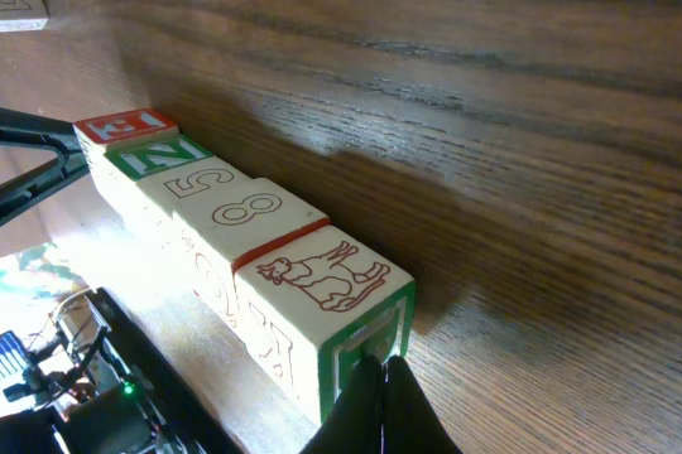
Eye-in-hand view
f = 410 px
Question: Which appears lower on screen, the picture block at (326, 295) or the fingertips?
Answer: the fingertips

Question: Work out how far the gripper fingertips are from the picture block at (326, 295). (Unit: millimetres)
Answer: 24 millimetres

